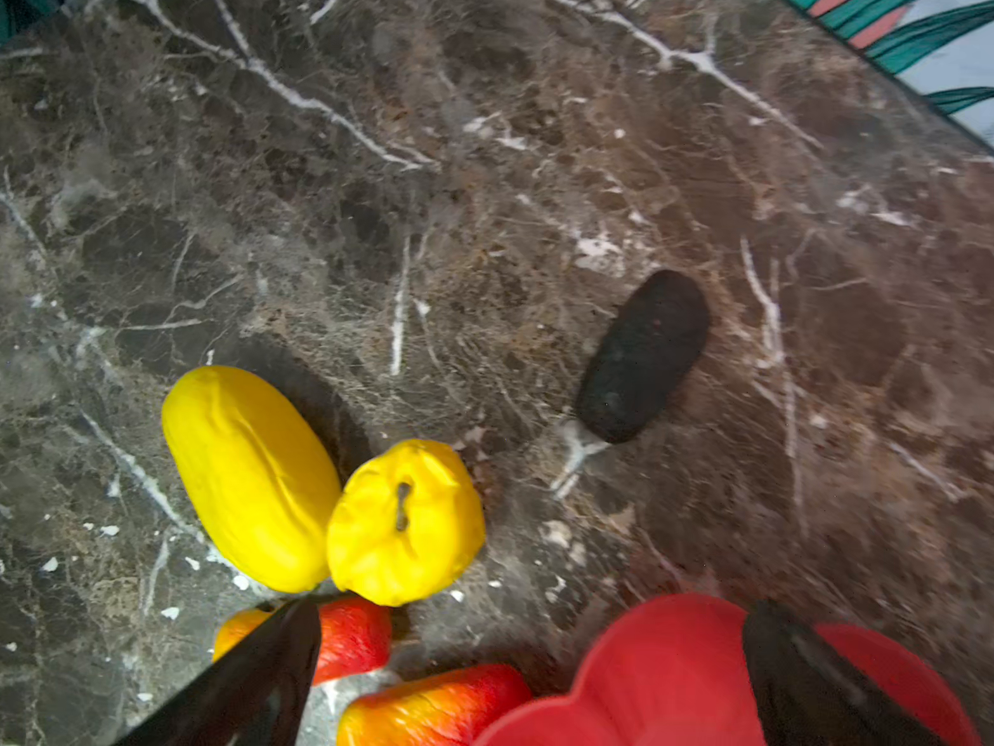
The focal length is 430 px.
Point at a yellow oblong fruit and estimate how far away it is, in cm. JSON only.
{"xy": [256, 469], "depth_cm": 18.9}
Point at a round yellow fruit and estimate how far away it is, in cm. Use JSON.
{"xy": [408, 532], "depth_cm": 17.6}
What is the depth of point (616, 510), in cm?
23.0
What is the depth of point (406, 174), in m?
0.278
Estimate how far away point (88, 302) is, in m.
0.252
